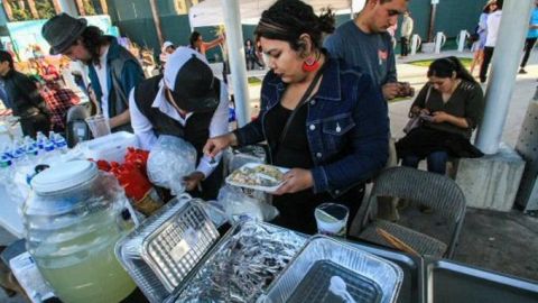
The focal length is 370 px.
Looking at the picture, what's the actual width of the person holding phone at x=444, y=117?
Answer:
45 centimetres
Width across the black baseball cap, please.
Answer:
19 centimetres
Looking at the picture, what's the actual width of the plastic cup at x=332, y=219?
Answer:
11 centimetres
Measure the black baseball cap for me, longest side.
Answer:
28 centimetres
